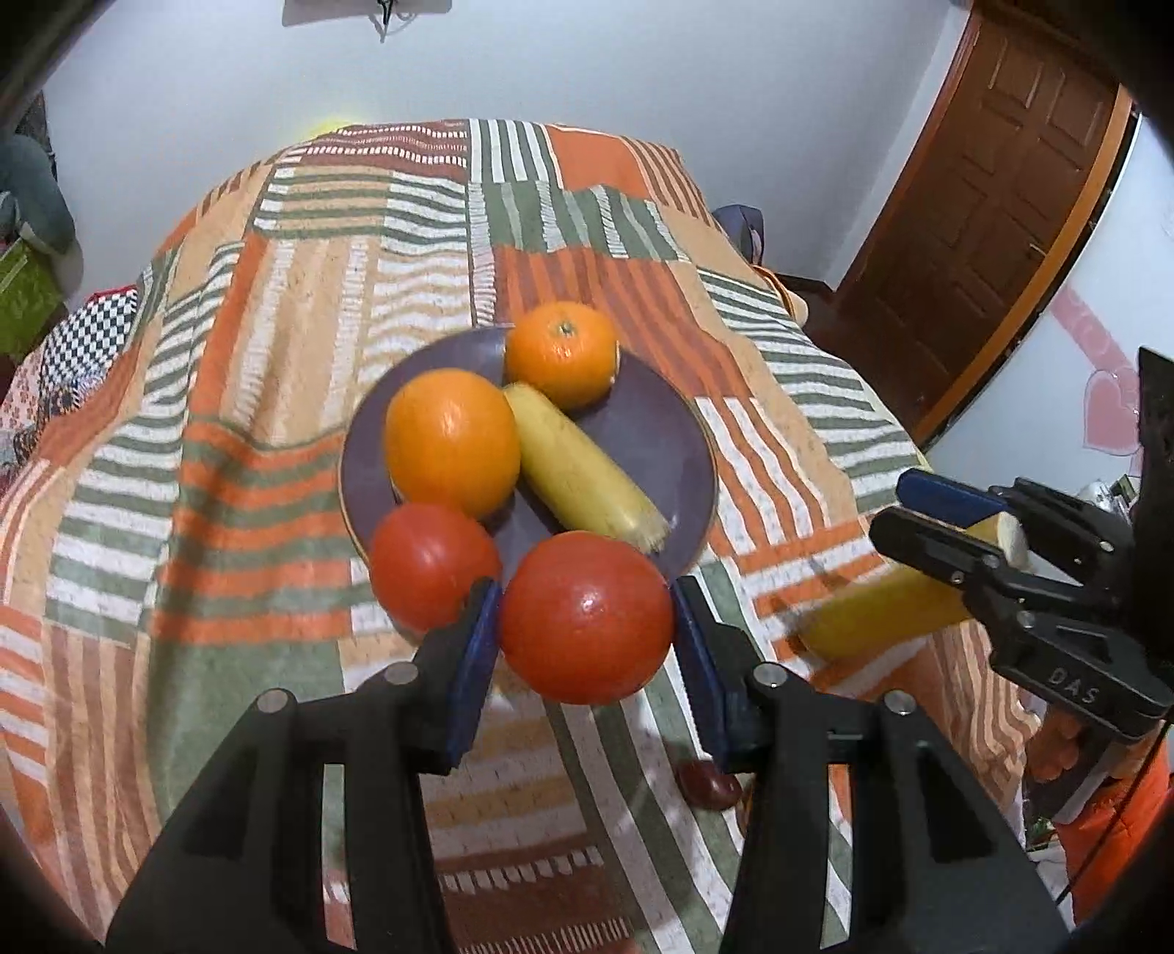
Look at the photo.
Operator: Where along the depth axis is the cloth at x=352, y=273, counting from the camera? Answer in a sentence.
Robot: The camera sees the cloth at x=352, y=273 at a depth of 28.0 cm.
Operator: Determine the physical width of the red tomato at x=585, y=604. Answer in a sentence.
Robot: The estimated width of the red tomato at x=585, y=604 is 4.2 cm.
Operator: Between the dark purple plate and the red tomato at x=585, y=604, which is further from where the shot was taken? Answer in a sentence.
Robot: Ranking the red tomato at x=585, y=604 and the dark purple plate by depth, the farther comes out as the dark purple plate.
